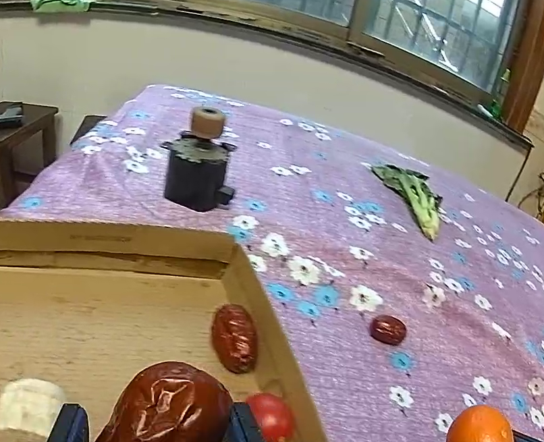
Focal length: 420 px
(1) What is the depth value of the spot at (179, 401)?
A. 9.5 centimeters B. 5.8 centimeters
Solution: A
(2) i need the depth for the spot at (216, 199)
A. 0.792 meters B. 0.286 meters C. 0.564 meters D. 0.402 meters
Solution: D
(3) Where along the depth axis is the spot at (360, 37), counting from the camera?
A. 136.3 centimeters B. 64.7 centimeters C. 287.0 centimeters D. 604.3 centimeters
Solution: A
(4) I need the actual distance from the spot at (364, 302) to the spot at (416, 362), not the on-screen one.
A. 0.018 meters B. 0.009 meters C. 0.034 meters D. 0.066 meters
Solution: D
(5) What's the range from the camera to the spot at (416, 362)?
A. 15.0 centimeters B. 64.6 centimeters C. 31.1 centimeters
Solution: C
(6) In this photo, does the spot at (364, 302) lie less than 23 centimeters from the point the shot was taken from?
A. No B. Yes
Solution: A
